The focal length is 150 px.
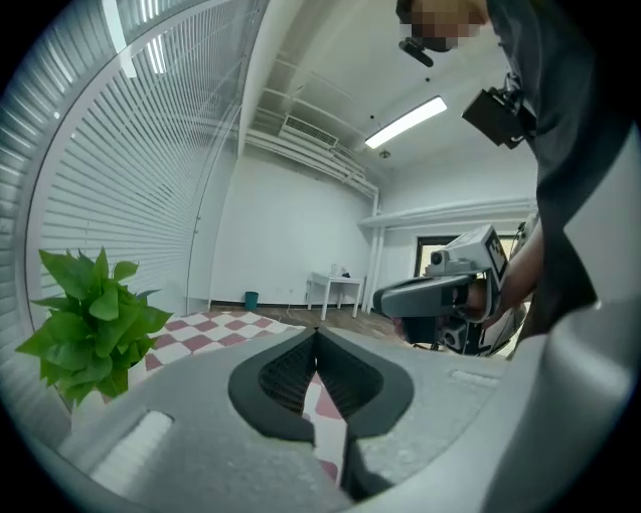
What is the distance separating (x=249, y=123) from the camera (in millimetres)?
1617

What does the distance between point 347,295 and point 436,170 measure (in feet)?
10.20

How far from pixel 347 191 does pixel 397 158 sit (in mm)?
1278

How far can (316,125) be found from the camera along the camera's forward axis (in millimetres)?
2103

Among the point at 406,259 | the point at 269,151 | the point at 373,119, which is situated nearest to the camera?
the point at 373,119

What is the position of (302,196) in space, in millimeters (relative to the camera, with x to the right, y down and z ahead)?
(-336, -1116, 2688)

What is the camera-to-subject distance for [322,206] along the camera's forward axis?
9.547 feet

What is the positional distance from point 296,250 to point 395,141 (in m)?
2.67

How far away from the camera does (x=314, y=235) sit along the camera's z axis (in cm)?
282.6

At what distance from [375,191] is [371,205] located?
0.68 m

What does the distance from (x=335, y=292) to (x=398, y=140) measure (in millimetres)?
3139

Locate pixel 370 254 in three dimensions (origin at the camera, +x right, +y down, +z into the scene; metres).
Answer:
(1.246, -0.037, 3.645)

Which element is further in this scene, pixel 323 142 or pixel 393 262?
pixel 393 262

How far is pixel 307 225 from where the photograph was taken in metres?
2.75

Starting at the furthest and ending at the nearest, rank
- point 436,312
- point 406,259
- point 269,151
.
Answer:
1. point 406,259
2. point 269,151
3. point 436,312

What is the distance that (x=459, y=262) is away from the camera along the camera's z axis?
0.403 feet

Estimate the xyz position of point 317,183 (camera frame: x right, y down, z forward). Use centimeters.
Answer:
(-5.9, -146.3, 285.1)

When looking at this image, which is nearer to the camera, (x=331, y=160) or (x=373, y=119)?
(x=373, y=119)

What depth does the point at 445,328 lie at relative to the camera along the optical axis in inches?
4.41

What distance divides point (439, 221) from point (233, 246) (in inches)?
133.09

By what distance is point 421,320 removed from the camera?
0.12 meters

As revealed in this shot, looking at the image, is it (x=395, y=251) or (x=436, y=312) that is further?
(x=395, y=251)

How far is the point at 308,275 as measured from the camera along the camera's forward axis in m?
2.79
